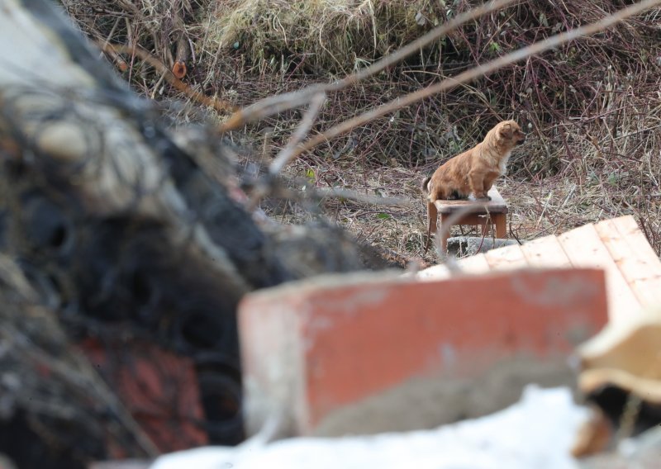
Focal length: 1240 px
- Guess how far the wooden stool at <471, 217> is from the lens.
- About 452 cm.
